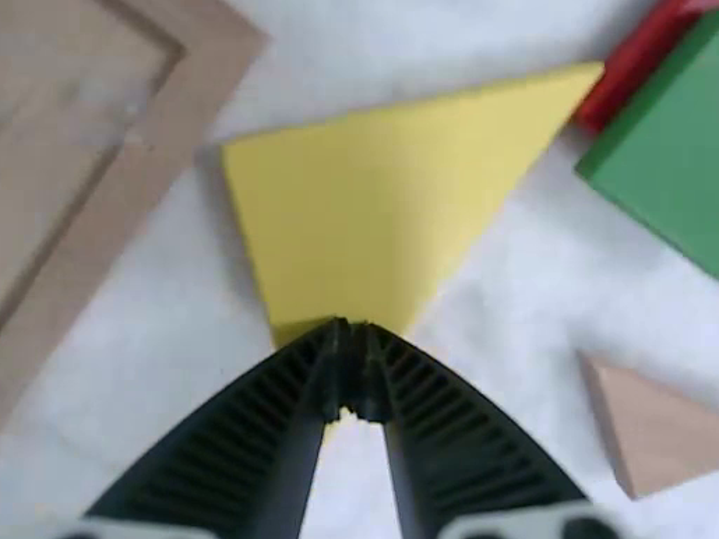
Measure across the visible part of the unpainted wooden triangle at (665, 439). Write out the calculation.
Physical size ≈ 2.6 cm
Opposite edges: (640, 497), (685, 396)
Apparent size = sqrt((685 - 640)^2 + (497 - 396)^2) = 111 px
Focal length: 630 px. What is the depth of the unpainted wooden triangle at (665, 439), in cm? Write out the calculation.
Distance = focal length * physical size / apparent size = 630 * 2.6 / 111 = 14.8 cm
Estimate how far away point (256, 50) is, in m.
0.124
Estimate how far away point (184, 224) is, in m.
0.134
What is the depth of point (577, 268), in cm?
14.1
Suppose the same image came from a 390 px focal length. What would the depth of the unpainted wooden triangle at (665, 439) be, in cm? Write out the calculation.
Distance = focal length * physical size / apparent size = 390 * 2.6 / 111 = 9.1 cm
